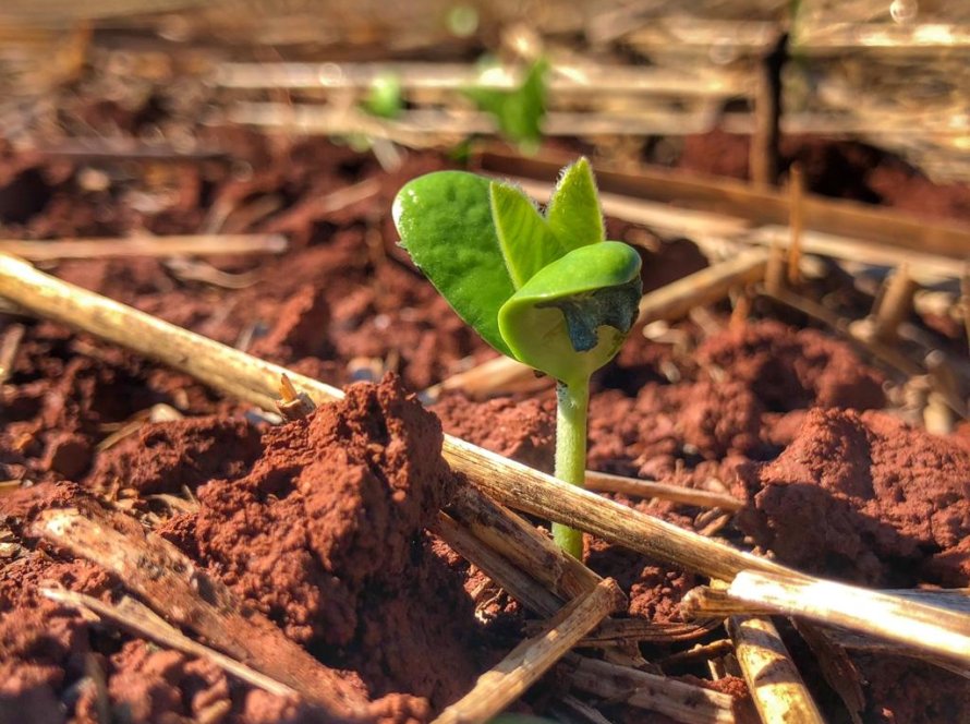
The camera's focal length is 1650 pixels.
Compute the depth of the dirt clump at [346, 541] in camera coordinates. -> 16.2 cm
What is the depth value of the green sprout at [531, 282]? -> 16.5 cm
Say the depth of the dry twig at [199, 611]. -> 15.9 cm
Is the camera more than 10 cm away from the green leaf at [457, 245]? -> Yes
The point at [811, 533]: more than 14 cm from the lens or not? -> Yes
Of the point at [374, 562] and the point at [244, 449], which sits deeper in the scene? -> The point at [244, 449]
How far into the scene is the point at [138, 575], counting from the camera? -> 16.1 cm
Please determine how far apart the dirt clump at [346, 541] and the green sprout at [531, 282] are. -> 3.2 cm
